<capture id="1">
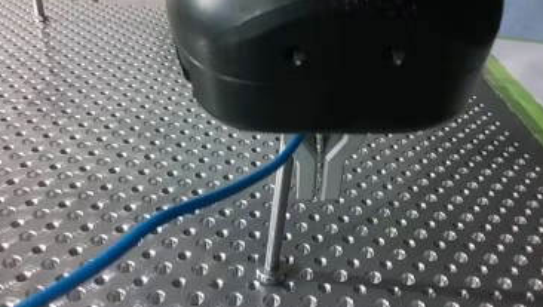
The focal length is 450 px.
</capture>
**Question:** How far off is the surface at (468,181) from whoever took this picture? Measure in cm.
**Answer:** roughly 35.4cm

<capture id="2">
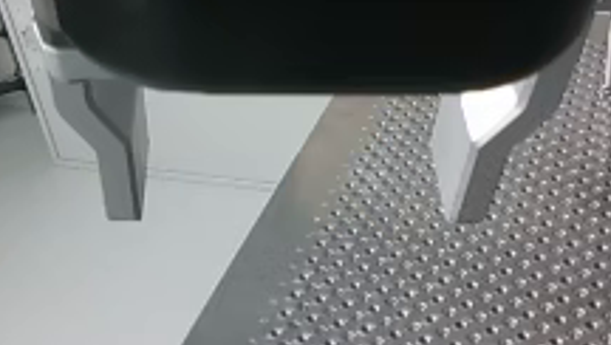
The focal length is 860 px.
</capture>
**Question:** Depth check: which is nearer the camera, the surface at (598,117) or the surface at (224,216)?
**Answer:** the surface at (598,117)

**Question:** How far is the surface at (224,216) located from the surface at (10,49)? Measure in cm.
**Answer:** roughly 80.0cm

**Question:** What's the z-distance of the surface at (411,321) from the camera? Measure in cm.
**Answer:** roughly 60.3cm

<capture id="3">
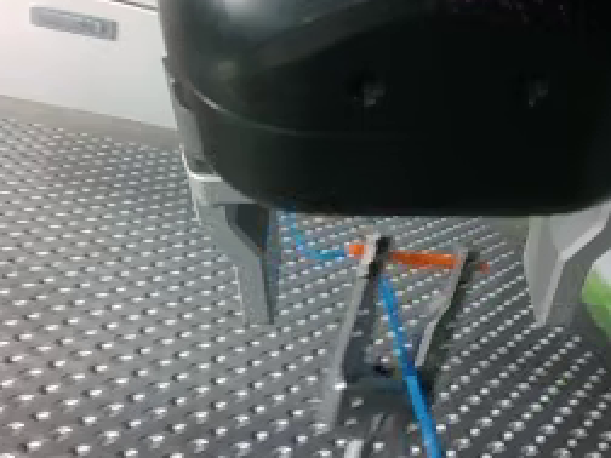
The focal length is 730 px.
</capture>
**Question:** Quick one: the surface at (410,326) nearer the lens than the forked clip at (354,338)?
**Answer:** no

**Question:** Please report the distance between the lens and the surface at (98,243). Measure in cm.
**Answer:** roughly 49.9cm

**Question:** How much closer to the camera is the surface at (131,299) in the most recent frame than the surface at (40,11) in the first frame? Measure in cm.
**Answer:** 12.1cm

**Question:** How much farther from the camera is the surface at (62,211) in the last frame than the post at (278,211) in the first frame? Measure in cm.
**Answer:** 30.2cm

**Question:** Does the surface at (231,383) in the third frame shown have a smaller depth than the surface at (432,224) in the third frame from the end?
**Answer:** no

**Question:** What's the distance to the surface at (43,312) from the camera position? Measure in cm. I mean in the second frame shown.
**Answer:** roughly 168.3cm

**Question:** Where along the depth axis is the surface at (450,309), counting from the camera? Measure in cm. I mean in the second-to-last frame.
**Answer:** roughly 60.9cm

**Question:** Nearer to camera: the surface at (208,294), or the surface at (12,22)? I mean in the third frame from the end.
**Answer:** the surface at (208,294)

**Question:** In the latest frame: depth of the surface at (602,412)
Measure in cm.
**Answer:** roughly 44.2cm

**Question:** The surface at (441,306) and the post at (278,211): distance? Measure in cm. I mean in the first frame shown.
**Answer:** roughly 10.8cm

